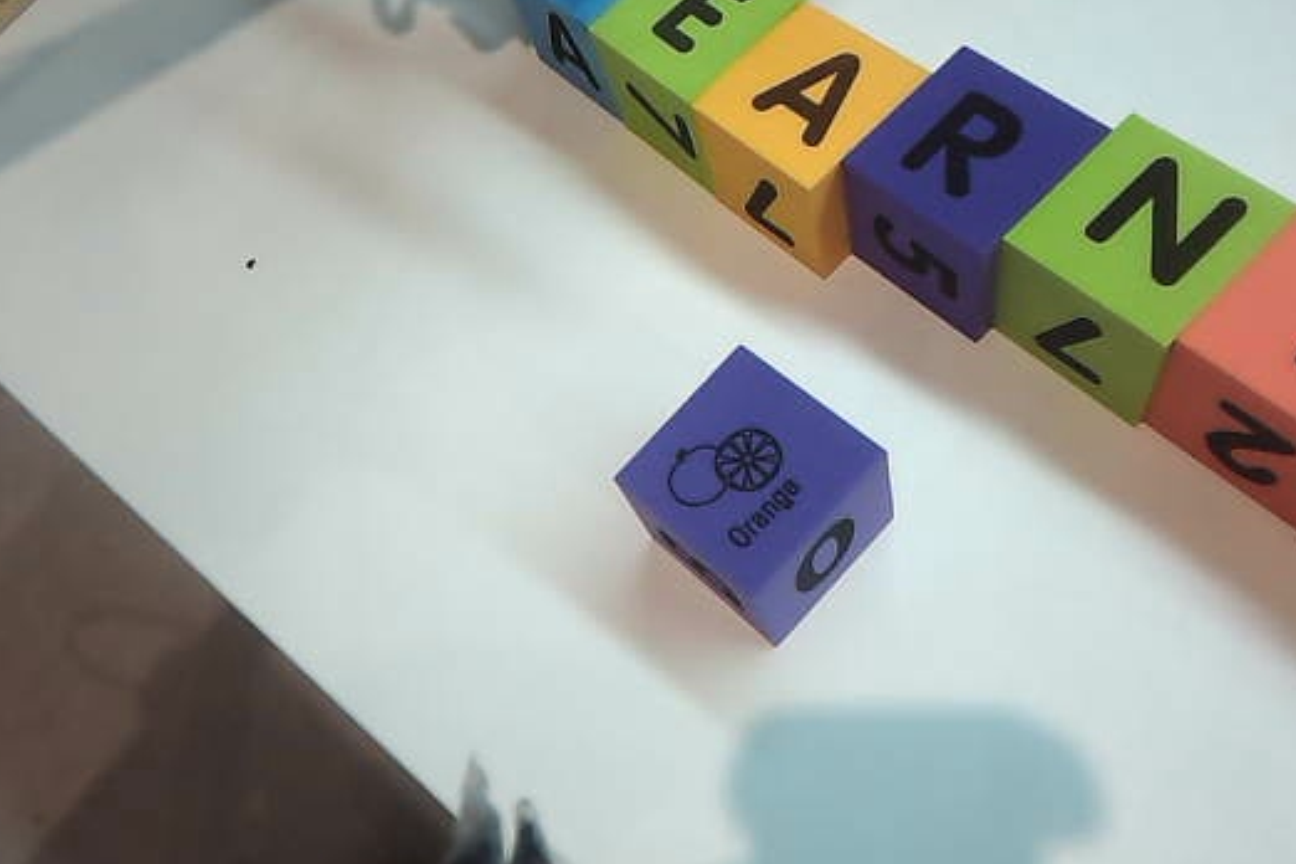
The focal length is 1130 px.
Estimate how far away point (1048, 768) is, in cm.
29.7
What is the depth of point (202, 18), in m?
0.497
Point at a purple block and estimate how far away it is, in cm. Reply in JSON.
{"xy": [758, 487], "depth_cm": 29.3}
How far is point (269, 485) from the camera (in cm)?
39.3
